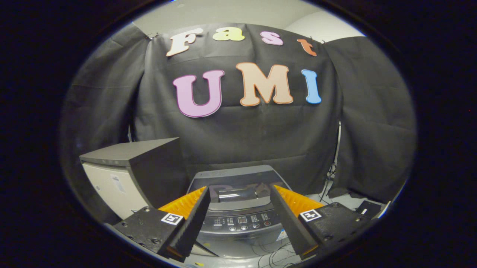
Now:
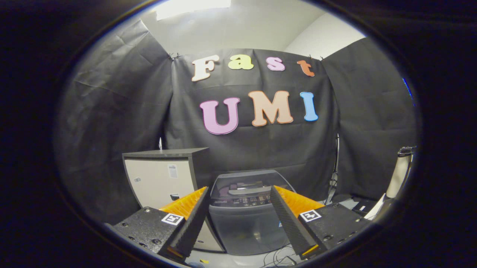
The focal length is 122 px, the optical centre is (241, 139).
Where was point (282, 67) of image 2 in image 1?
[280, 42]
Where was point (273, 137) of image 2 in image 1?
[267, 122]
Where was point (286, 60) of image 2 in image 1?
[284, 36]
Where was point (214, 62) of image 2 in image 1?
[196, 35]
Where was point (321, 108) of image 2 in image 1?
[325, 90]
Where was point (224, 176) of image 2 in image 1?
[202, 176]
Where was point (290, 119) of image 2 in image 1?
[290, 99]
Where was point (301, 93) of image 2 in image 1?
[302, 71]
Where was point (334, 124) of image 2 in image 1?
[337, 110]
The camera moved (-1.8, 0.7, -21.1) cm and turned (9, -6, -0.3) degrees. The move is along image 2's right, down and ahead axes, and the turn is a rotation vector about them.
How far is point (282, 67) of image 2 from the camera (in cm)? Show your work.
In image 1: (280, 42)
Lens distortion: too large to triangulate
Estimated depth ≈ 86.8 cm
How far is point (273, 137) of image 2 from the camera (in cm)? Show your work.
In image 1: (267, 122)
Lens distortion: small
Corrected for the turn = (267, 122) rotated by (-9, 6, 0.3) degrees = (280, 141)
Parallax in x = 280 - 273 = 7 px, too small to triangulate
Estimated depth ≈ 87.9 cm
